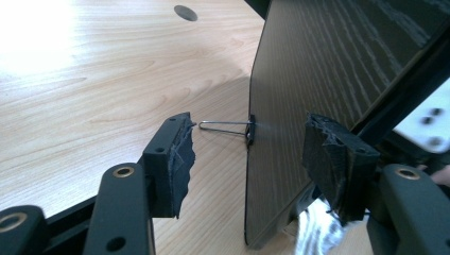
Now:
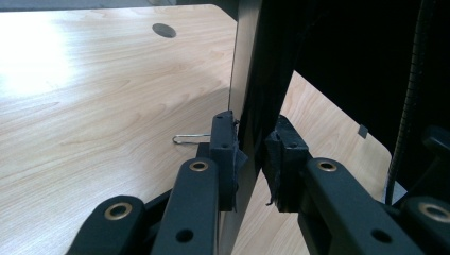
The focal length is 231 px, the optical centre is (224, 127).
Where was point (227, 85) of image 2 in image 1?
[248, 74]
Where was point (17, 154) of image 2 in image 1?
[48, 128]
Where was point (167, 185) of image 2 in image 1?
[194, 170]
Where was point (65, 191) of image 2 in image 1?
[96, 170]
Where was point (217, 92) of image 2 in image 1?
[238, 81]
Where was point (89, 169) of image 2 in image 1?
[119, 149]
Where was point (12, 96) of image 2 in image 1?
[39, 67]
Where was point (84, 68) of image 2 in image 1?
[108, 45]
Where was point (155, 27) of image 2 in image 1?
[177, 8]
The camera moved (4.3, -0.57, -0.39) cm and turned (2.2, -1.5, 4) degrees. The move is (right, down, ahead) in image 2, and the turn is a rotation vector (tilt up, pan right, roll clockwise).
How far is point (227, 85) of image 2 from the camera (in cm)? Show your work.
Match in image 1: (248, 74)
Lens distortion: small
Corrected for the turn = (248, 74) rotated by (-2.2, 1.5, -4) degrees = (250, 81)
Parallax in x = 250 - 227 = 23 px
Pixels from centre = 250 - 224 = 26 px
Depth = (focal length · move right - pixels from centre · move ahead) / parallax = (231 · 4.3 - 26 · (-0.39)) / 23 = (993.3 - (-10.14)) / 23 = 1003.44 / 23 = 43.6 cm
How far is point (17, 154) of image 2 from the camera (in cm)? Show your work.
Match in image 1: (48, 128)
Lens distortion: small
Corrected for the turn = (48, 128) rotated by (-2.2, 1.5, -4) degrees = (58, 149)
Parallax in x = 58 - 17 = 41 px
Pixels from centre = 58 - 224 = -166 px
Depth = (focal length · move right - pixels from centre · move ahead) / parallax = (231 · 4.3 - (-166) · (-0.39)) / 41 = (993.3 - 64.74) / 41 = 928.56 / 41 = 22.6 cm
